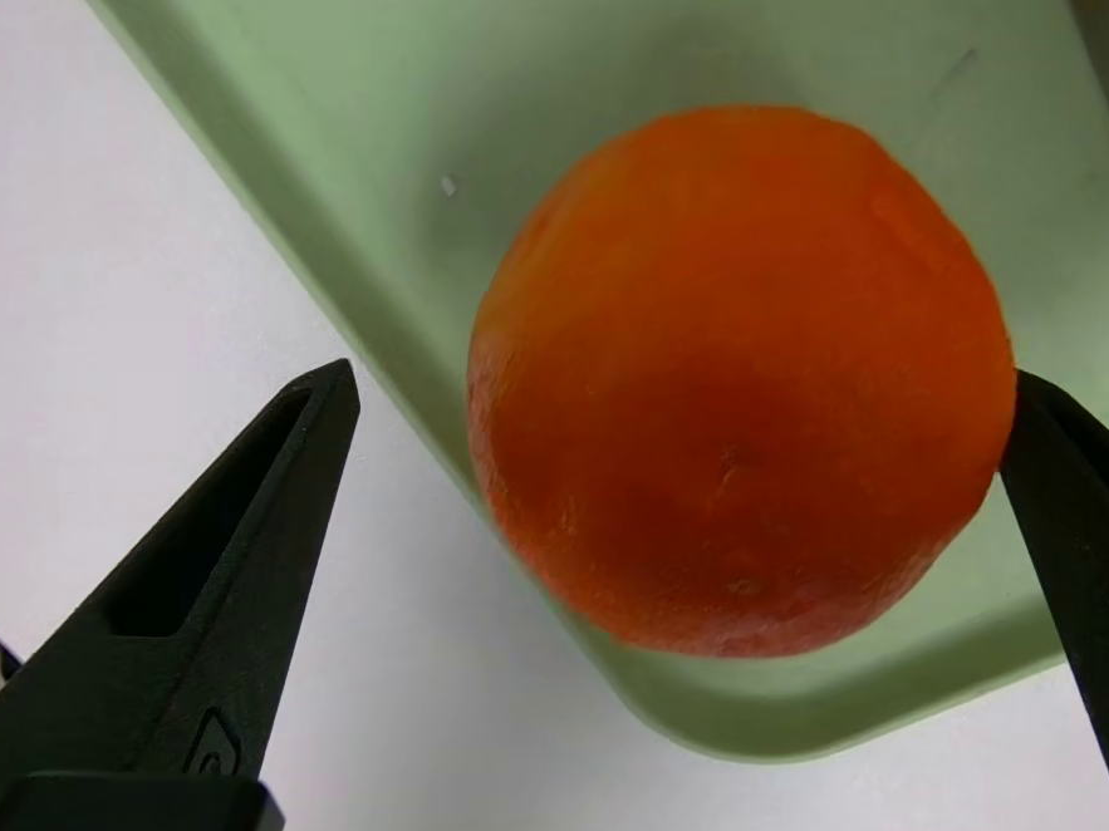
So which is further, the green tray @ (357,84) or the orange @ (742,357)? The green tray
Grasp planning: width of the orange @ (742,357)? 2.6 inches
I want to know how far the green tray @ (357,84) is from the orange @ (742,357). 3.9 inches
